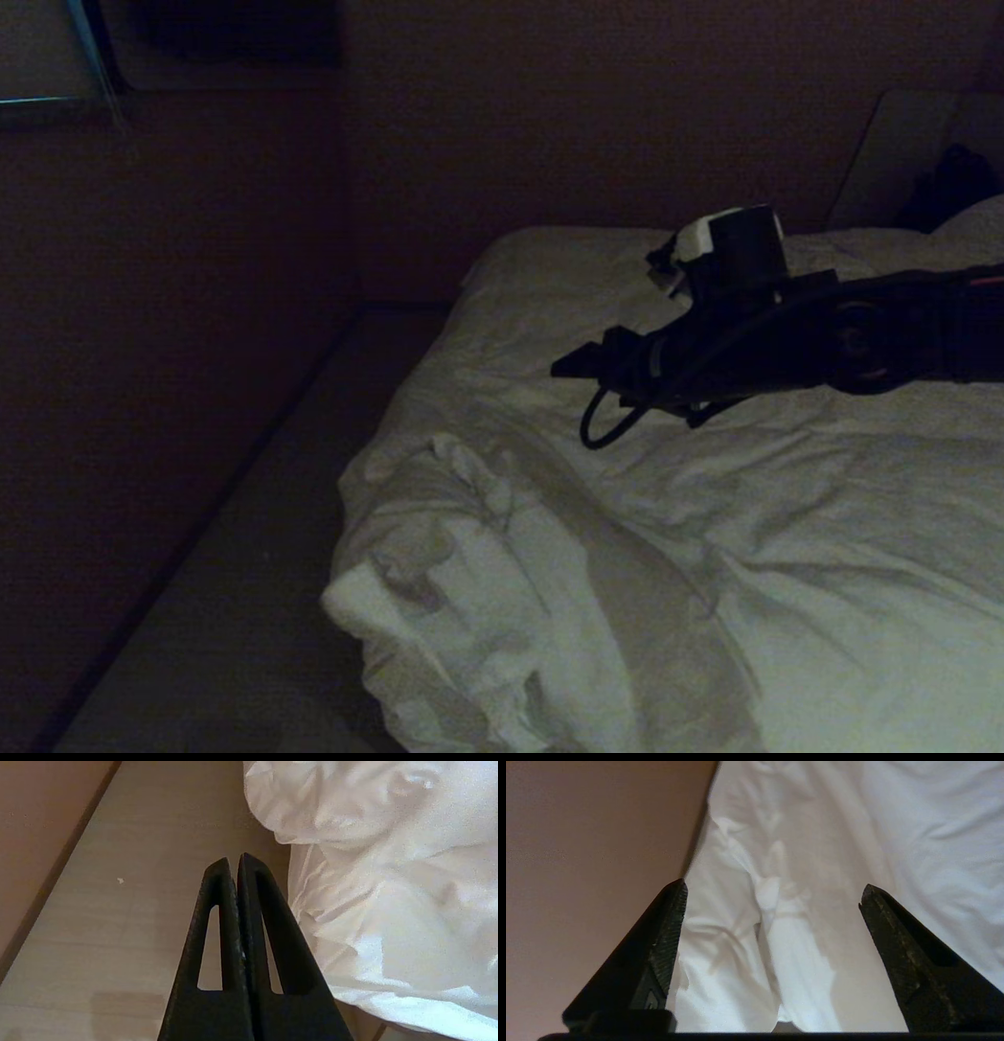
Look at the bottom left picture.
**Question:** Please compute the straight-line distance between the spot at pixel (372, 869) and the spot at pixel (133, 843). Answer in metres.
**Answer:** 1.004 metres

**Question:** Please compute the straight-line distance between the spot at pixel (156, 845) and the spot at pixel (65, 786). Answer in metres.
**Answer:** 0.347 metres

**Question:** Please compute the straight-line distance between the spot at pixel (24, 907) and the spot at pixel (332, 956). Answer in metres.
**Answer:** 0.885 metres

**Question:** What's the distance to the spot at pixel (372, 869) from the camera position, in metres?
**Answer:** Maybe 0.482 metres.

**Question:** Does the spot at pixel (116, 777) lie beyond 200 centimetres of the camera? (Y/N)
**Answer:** N

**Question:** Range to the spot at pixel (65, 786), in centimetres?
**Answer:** Roughly 119.2 centimetres.

